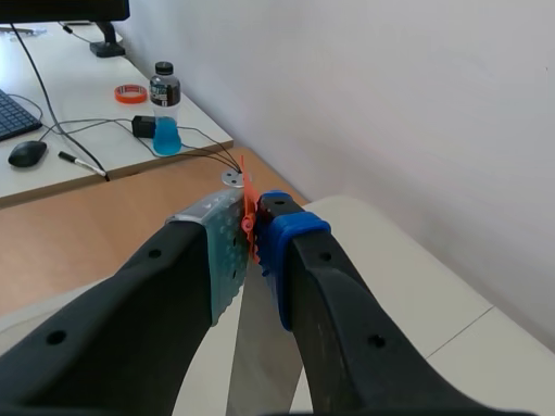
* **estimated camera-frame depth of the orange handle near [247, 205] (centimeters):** 13
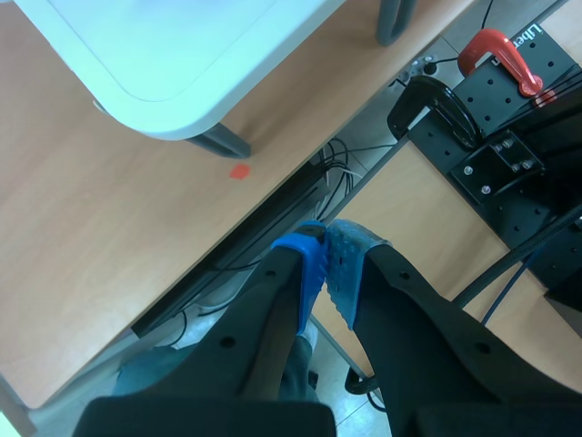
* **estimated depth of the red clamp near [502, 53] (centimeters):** 41
